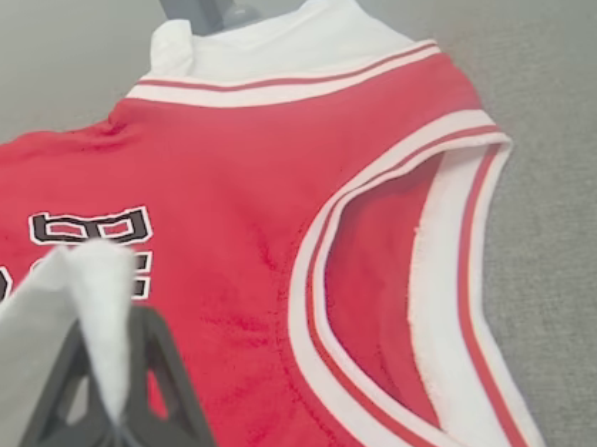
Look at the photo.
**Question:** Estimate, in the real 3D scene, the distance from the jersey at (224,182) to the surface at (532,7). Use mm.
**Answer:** 160 millimetres

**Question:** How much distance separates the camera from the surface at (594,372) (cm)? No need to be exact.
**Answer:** 22 centimetres

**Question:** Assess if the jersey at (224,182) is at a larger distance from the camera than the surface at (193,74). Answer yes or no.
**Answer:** no

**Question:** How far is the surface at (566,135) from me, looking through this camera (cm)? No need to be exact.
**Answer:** 29 centimetres

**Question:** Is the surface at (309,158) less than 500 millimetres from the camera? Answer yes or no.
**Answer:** yes

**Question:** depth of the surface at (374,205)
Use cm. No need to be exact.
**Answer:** 28 centimetres

